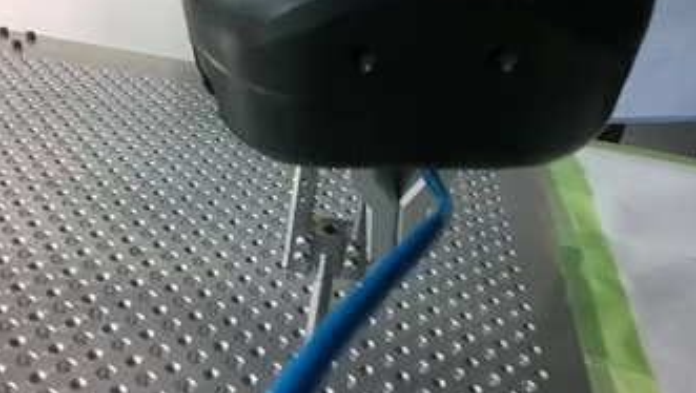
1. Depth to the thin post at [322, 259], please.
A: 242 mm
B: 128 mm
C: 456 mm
A
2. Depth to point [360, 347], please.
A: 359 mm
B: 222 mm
A
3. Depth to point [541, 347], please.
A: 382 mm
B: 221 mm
A
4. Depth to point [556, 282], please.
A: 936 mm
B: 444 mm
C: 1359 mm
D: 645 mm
B
